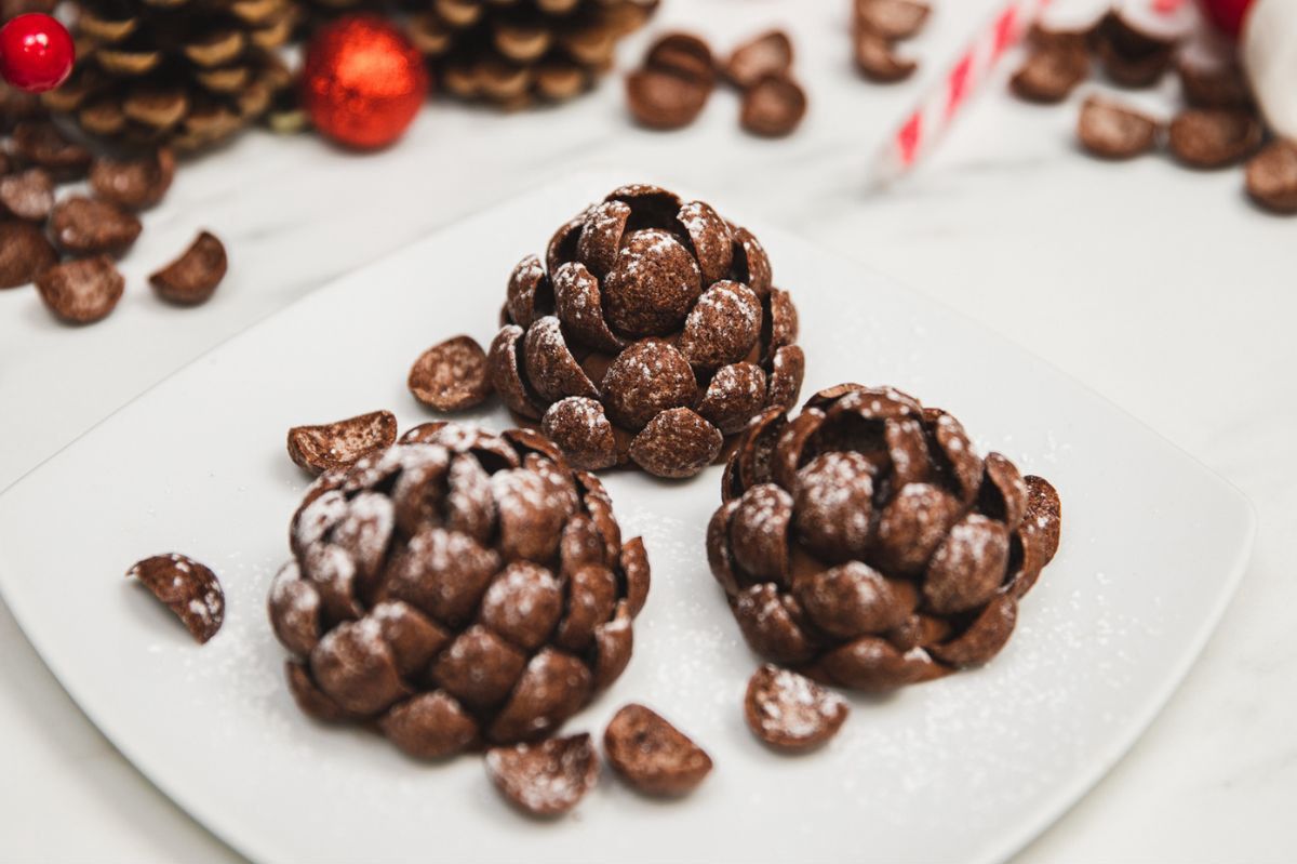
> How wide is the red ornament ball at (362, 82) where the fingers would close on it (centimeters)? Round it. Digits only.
3
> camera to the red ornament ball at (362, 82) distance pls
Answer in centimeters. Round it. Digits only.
50
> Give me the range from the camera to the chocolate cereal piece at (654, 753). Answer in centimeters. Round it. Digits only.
36
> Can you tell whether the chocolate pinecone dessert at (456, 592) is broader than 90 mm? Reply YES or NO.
NO
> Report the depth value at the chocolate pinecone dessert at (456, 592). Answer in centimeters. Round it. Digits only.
35
